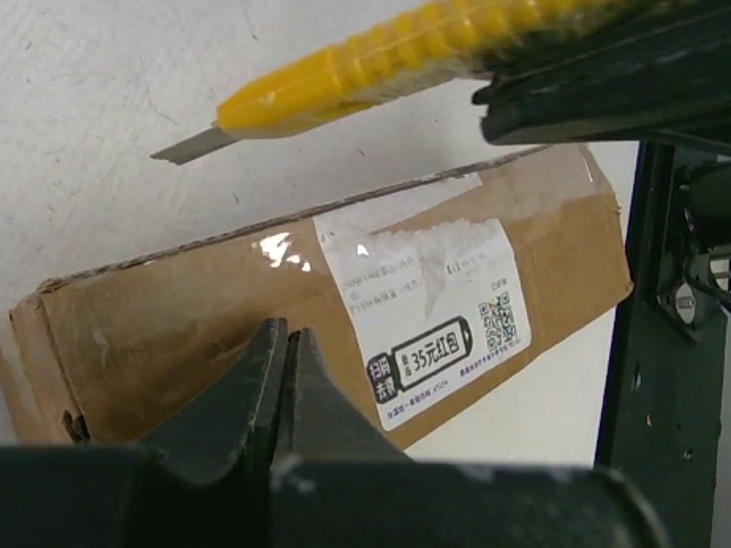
Tell me how far into the scene the spot at (244,135) sits, measured from the camera. (Unit: cm) Answer in JSON.
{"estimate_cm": 11.3}
What's the camera's distance to the spot at (54,57)? (Unit: cm) Answer in JSON.
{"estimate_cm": 19.6}
If I'm looking through this camera, how far away is the spot at (519,334)? (Unit: cm) Answer in JSON.
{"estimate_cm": 21.6}
The spot at (27,53) is it farther from camera than the spot at (56,431)? Answer in JSON.
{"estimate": true}
Find the distance between the spot at (350,385) and the camera. (Unit: cm) Answer in JSON.
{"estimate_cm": 16.6}
What's the as-the-crow-flies distance from the spot at (244,135) to the spot at (261,100)? (Unit: cm) Answer in JSON.
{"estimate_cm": 0.9}
depth of the spot at (261,100)
(Unit: cm) Answer in JSON.
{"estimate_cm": 10.6}
